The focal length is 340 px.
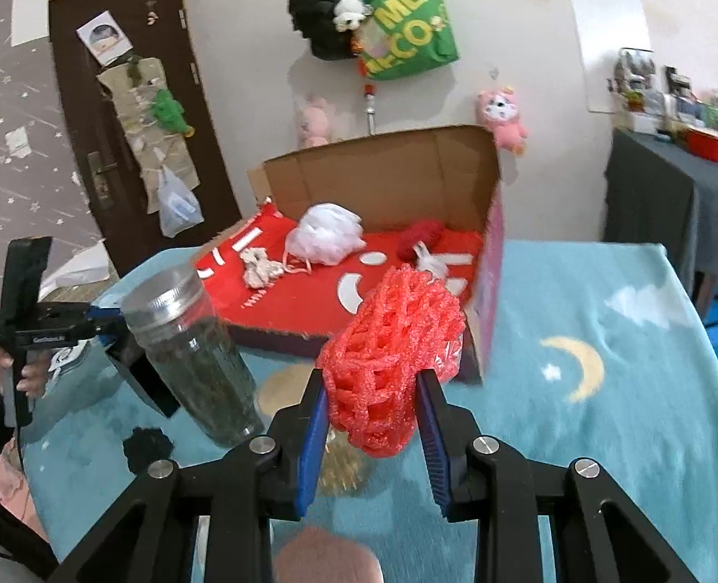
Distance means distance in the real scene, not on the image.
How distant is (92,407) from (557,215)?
144.1cm

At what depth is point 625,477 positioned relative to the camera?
0.127m

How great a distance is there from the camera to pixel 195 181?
5.034ft

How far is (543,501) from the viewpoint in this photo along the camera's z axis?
2.19 inches

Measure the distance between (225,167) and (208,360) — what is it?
5.942 ft

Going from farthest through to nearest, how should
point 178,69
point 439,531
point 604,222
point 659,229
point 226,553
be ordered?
point 178,69, point 604,222, point 659,229, point 439,531, point 226,553

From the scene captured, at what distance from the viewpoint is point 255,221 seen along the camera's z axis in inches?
19.92

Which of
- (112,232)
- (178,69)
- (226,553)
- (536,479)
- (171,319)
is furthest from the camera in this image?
(178,69)

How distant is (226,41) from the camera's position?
1271mm

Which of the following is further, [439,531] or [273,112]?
[273,112]

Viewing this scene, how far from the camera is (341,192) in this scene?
483 millimetres

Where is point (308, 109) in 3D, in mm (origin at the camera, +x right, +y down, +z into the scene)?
(-217, -764, 1286)

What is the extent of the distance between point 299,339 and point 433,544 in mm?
177

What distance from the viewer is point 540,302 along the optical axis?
28.3 cm

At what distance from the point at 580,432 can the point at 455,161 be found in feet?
1.092

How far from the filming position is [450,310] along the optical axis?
0.135 meters

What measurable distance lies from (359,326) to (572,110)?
1257mm

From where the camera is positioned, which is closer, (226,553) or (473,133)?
(226,553)

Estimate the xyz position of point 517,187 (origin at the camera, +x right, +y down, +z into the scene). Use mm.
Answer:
(604, -399, 1165)

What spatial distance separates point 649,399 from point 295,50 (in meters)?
1.596

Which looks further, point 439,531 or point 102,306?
point 102,306

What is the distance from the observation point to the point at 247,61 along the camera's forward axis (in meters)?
1.308

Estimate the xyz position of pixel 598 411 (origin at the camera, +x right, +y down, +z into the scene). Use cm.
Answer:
(15.5, 7.8, 17.3)
